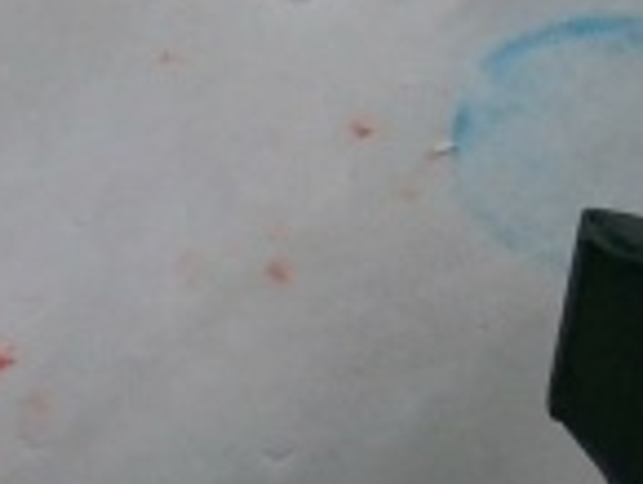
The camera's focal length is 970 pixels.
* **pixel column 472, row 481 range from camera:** 5.0 inches
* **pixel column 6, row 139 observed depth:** 6.8 inches
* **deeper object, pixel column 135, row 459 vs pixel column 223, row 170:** Pixel column 223, row 170
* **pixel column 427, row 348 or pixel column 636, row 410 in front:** Pixel column 636, row 410
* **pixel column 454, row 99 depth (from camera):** 6.4 inches
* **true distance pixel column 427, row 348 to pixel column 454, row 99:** 1.8 inches
